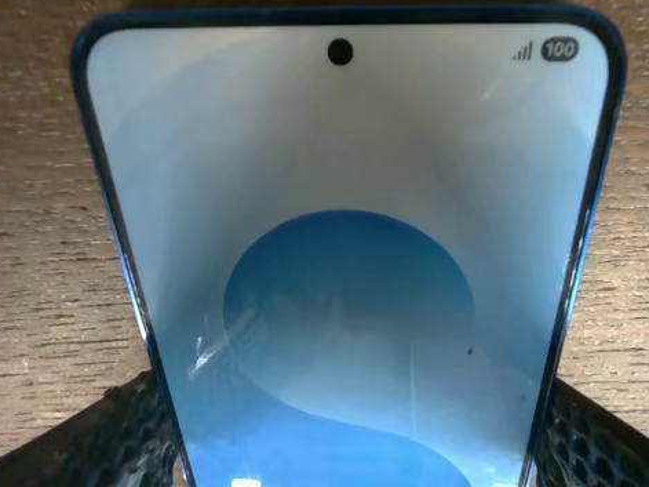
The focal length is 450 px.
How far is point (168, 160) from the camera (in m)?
0.066
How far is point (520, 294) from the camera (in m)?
0.076
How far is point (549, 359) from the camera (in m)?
0.081
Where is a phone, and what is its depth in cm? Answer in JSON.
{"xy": [352, 153], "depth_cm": 6.5}
